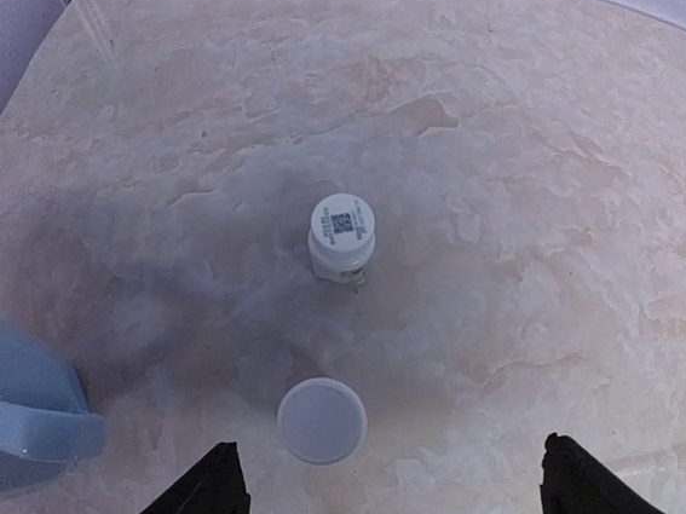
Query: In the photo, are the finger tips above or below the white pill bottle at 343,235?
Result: Below.
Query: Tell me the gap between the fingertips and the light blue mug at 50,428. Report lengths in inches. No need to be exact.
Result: 4 inches.
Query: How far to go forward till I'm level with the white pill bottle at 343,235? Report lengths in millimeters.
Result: 91 millimeters.
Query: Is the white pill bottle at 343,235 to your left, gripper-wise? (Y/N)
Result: Y.
